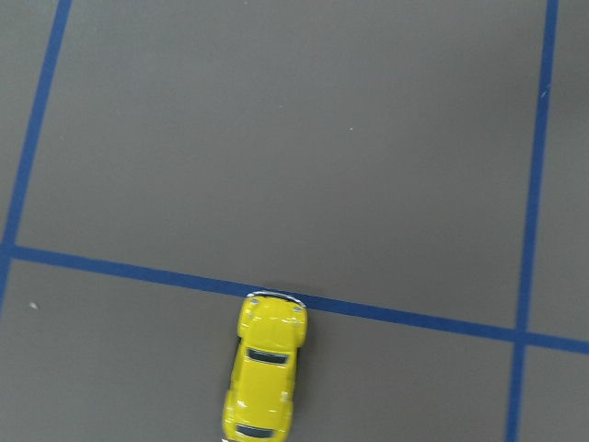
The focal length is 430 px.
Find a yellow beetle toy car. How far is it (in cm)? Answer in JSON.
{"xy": [272, 318], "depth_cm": 30.2}
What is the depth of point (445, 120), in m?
0.349
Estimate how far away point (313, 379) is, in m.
0.326
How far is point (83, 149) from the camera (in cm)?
32.9
